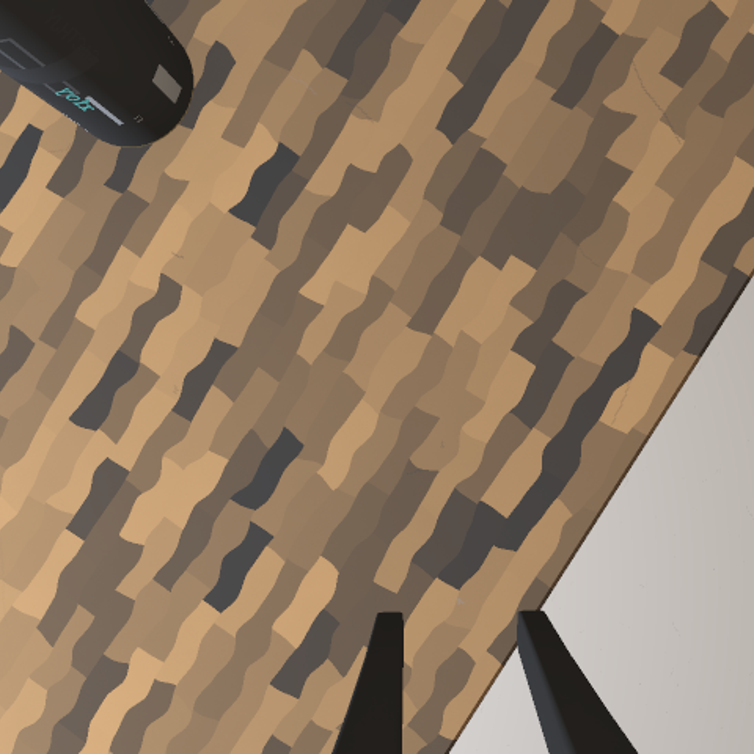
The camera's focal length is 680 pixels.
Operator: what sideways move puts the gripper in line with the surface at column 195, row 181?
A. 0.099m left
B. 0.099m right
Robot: A
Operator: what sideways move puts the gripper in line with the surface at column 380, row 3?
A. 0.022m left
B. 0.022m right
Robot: A
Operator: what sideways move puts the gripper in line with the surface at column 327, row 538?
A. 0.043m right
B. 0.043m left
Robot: B
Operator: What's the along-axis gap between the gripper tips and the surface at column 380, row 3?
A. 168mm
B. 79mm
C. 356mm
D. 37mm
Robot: A
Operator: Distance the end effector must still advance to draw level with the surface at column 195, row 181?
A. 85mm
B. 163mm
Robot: B
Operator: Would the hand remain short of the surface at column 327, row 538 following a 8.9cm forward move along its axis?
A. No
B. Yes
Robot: B
